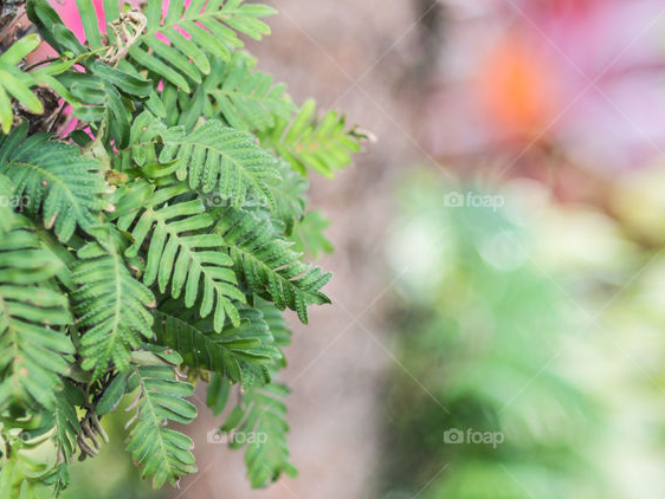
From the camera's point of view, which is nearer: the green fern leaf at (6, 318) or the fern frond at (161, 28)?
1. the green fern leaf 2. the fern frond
1.
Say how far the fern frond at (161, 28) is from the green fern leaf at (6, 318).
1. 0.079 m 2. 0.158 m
2.
